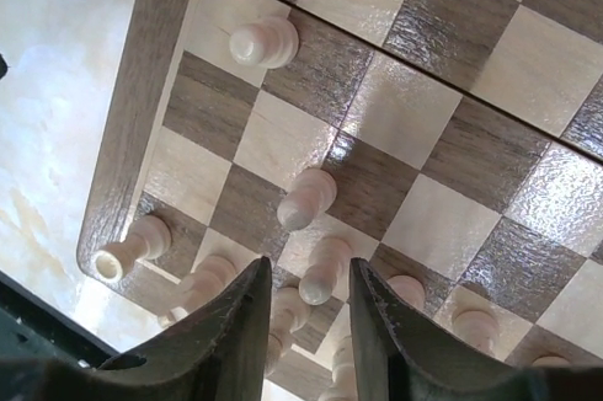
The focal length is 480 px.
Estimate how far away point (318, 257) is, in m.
0.172
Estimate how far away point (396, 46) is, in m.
0.150
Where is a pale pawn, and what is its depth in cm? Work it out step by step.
Pixel: (148, 238)
Endpoints: (96, 272), (166, 226)
Size in pixels = sqrt((166 - 96)^2 + (272 - 226)^2) = 84 px
Actual size: about 3.2 cm
Depth = focal length * actual size / size in pixels = 480 * 3.2 / 84 = 18.3 cm
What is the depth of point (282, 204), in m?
0.150
